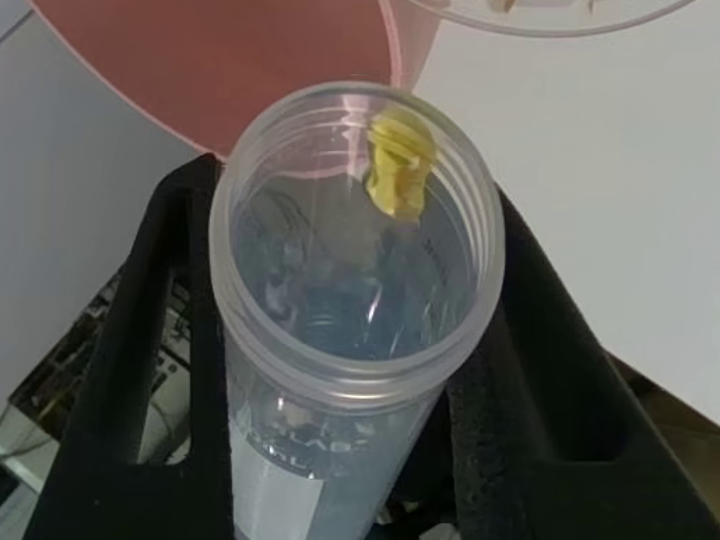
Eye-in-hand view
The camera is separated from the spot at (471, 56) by 0.306 meters.
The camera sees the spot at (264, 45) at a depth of 0.290 meters.
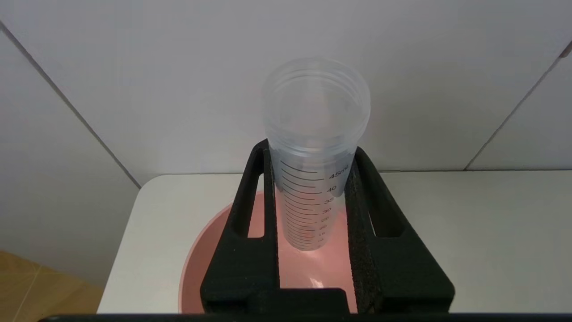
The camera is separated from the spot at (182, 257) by 0.290 meters.
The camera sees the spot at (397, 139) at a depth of 0.296 meters.
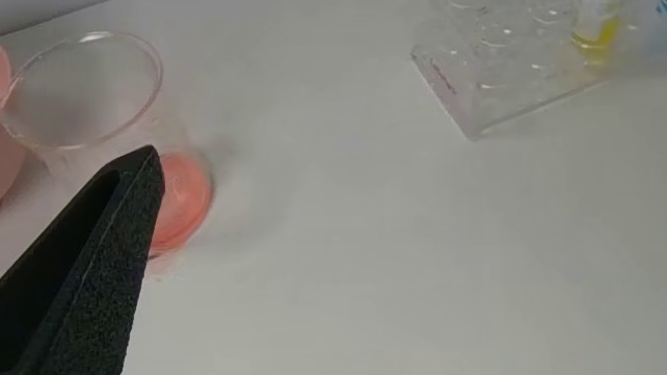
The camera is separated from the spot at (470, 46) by 0.474 meters.
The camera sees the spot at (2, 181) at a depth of 0.411 meters.
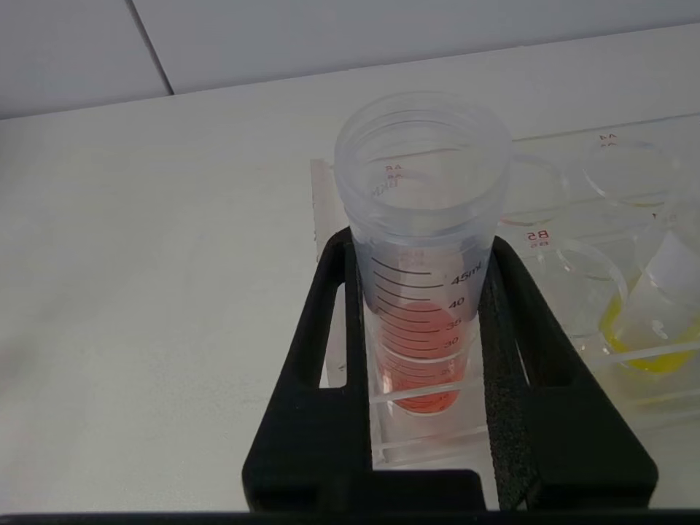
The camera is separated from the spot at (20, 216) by 0.272 meters.
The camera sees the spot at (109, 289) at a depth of 0.233 meters.
